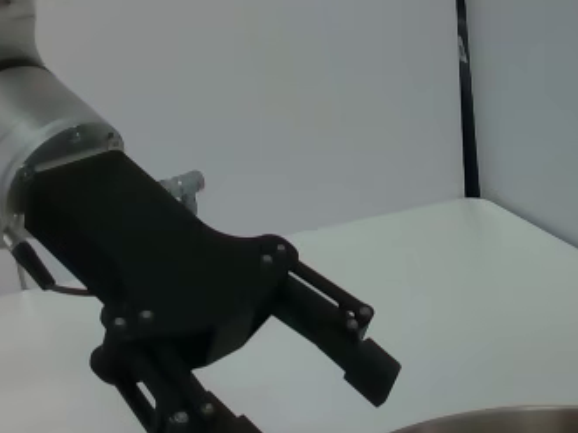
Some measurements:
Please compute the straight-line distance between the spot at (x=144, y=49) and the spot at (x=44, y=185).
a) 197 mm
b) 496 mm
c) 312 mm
b
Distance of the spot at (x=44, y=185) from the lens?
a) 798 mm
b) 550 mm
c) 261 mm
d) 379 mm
d
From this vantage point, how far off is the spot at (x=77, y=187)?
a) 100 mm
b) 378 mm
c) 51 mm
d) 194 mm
b
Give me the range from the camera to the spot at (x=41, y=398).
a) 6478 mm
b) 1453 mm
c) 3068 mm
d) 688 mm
d
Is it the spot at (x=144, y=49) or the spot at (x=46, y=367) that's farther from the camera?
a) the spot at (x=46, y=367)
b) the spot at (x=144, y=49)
b
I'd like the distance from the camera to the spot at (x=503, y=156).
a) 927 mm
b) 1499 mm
a
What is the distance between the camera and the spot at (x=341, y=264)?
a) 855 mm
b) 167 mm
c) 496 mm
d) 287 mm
a
